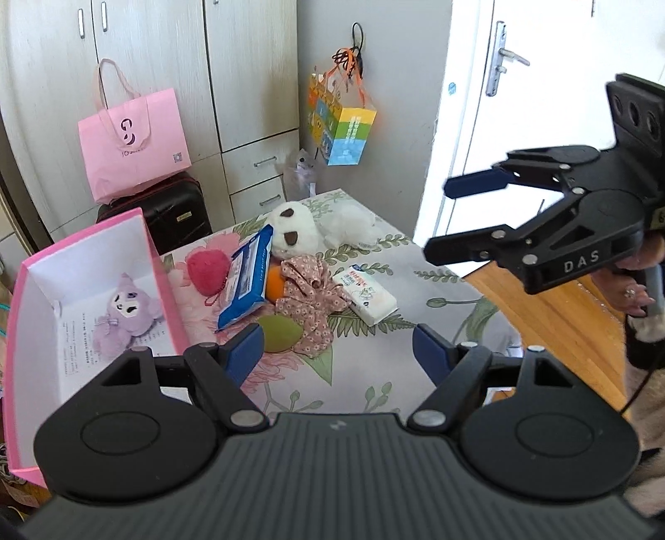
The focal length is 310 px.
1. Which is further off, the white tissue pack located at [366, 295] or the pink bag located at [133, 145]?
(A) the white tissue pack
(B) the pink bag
B
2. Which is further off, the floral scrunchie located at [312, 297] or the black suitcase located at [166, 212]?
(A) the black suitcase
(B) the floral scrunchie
A
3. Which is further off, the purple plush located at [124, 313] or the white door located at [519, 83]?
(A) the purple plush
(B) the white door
B
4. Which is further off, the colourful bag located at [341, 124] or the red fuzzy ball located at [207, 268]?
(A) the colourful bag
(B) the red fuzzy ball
A
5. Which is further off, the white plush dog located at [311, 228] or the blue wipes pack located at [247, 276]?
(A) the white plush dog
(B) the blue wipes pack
A
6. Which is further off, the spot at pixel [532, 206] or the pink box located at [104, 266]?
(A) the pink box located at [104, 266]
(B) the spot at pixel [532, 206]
B
